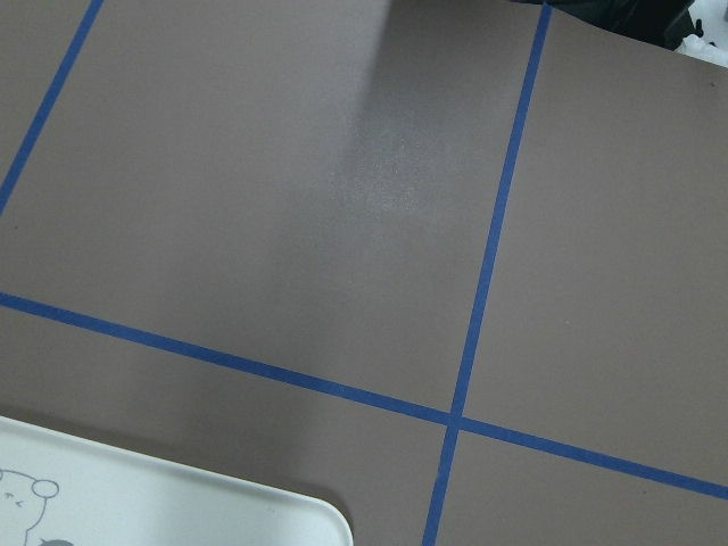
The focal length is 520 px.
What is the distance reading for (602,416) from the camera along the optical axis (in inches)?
16.93

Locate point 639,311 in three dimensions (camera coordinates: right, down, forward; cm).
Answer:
(23.8, 3.5, 45.4)

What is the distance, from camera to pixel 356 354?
0.423m

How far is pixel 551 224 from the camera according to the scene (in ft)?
1.522

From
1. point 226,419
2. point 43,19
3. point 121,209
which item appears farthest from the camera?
point 43,19

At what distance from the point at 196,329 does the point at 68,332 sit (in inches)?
3.80

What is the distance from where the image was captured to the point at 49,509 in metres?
0.375

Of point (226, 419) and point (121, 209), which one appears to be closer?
point (226, 419)

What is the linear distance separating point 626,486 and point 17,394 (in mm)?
478

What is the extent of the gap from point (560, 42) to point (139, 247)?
43.2 cm

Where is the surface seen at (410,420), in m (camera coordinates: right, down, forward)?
(0.036, 0.118, 0.415)

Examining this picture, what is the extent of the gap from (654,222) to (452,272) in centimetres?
19.5

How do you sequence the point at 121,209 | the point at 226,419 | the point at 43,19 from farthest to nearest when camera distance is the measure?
1. the point at 43,19
2. the point at 121,209
3. the point at 226,419

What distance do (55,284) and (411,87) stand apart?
0.346 m

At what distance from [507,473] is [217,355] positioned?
24.7 cm

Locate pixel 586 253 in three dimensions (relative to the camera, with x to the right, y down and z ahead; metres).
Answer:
(0.195, -0.016, 0.461)

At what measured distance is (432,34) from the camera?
1.630ft

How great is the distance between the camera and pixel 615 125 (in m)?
0.492

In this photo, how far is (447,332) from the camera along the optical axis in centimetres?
43.4

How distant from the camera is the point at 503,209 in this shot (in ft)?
1.519

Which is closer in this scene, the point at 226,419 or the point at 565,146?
the point at 226,419

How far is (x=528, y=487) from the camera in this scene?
0.412 m

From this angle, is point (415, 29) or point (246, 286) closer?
point (246, 286)
